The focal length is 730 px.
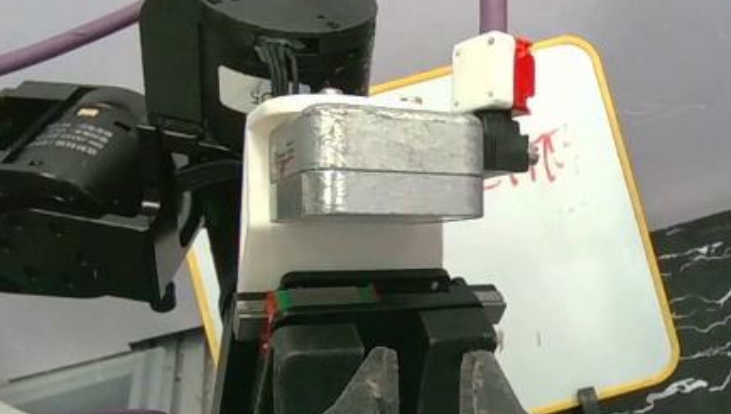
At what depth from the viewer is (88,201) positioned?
0.262 metres

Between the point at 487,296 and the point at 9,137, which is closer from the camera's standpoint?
the point at 487,296

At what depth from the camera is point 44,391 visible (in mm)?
749

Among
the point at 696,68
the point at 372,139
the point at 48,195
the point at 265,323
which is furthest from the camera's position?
the point at 696,68

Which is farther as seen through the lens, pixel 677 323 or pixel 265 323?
pixel 677 323

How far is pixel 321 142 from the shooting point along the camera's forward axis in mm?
152

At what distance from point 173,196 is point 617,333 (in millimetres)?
379

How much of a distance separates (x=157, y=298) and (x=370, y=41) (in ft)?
0.400

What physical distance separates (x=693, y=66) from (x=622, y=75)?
7.4 cm

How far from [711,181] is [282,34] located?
2.162ft

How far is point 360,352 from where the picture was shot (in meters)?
0.182

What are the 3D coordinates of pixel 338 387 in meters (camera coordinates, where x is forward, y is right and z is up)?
(0.181, -0.006, -0.045)

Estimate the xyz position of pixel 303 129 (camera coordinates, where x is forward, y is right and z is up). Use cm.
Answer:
(15.6, -1.2, 1.6)

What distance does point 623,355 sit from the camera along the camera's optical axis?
531 mm

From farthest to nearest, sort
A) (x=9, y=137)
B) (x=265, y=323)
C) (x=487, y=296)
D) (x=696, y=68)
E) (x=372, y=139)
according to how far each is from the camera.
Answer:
(x=696, y=68) > (x=9, y=137) > (x=487, y=296) > (x=265, y=323) > (x=372, y=139)

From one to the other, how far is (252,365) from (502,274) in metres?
0.370

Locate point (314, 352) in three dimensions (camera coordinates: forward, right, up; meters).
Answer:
(0.179, -0.012, -0.035)

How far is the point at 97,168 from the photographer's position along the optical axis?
0.880ft

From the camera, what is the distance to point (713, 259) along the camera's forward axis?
0.667 metres

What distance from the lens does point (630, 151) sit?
0.719 meters

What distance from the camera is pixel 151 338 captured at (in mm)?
764

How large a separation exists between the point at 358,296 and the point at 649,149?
60.5 centimetres

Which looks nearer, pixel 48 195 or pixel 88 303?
pixel 48 195
